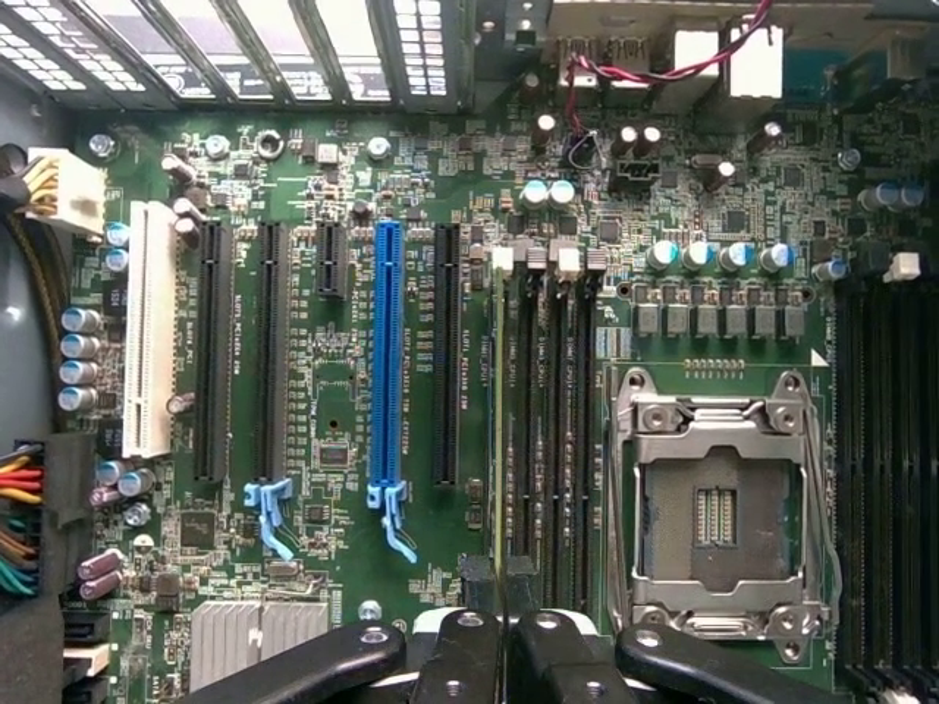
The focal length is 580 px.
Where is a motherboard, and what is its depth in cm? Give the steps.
Pixel: (392, 352)
Edges: (63, 405), (834, 389)
Span in the image = √((834 - 63)² + (405 - 389)²) = 771 px
Physical span ≈ 27.1 cm
Depth = focal length · physical span / span in the image = 580 · 27.1 / 771 = 20.4 cm
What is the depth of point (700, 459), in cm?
20.2
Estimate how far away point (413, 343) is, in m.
0.21
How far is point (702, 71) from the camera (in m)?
0.18
